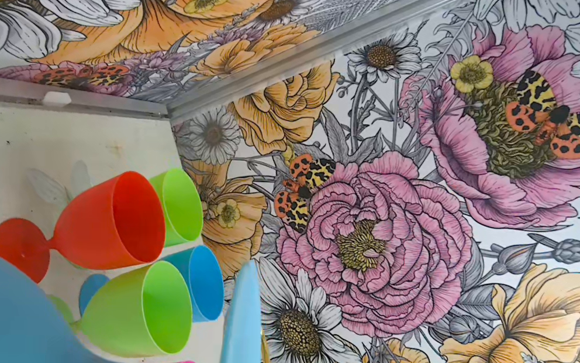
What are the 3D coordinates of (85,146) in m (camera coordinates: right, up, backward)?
(-0.299, 0.048, -0.536)

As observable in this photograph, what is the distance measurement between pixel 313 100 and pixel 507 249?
1.407ft

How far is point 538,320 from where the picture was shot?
0.776m

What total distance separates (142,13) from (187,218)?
0.227 metres

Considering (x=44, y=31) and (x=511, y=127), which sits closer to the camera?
(x=44, y=31)

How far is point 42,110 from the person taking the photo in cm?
47.4

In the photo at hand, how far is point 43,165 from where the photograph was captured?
45.2 centimetres

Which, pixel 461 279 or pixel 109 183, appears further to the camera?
pixel 461 279

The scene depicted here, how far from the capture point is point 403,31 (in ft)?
2.556

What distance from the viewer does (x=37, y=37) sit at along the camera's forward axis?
39.8 centimetres

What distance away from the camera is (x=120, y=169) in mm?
597

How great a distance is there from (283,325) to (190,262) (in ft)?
1.659

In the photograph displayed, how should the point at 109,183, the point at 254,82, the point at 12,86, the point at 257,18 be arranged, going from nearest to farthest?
1. the point at 109,183
2. the point at 12,86
3. the point at 257,18
4. the point at 254,82

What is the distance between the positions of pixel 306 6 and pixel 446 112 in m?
0.325

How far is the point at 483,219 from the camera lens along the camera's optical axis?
779 millimetres

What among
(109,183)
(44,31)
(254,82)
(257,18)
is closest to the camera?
(109,183)

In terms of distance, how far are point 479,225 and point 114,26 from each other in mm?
680

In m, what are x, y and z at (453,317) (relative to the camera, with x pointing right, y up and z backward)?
(0.299, -0.242, -0.803)

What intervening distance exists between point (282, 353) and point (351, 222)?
0.318 meters

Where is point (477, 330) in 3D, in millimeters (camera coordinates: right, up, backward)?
(338, -261, -797)

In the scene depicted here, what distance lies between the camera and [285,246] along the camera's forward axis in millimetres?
859

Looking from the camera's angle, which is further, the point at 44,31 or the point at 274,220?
the point at 274,220

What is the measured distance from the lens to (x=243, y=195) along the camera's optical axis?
2.851 feet
